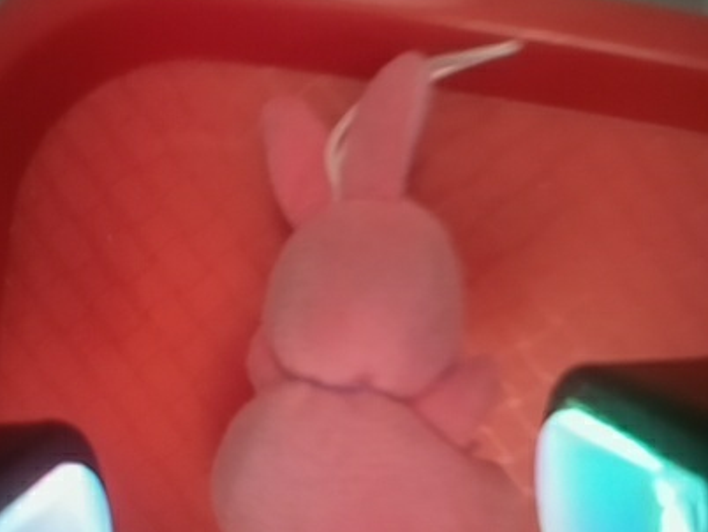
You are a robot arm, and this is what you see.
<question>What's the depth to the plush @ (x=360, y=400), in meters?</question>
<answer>approximately 0.079 meters</answer>
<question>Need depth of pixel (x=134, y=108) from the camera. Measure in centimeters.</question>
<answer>approximately 10.8 centimeters</answer>
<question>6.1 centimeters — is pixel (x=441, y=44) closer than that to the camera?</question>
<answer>no</answer>
